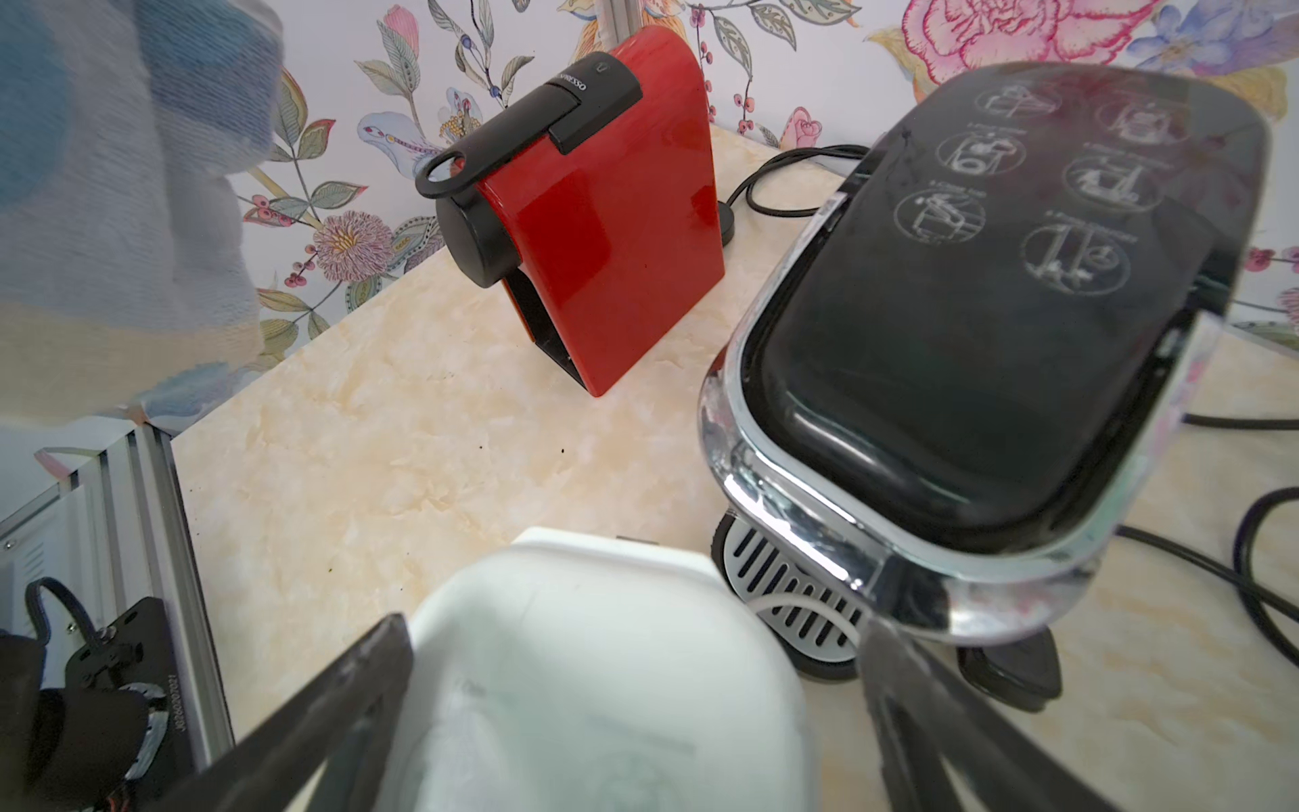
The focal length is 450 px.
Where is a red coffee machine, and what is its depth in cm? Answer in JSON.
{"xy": [575, 198], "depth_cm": 28.8}
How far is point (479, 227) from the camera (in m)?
0.261
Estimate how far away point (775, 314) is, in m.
0.121
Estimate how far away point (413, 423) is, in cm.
41.6
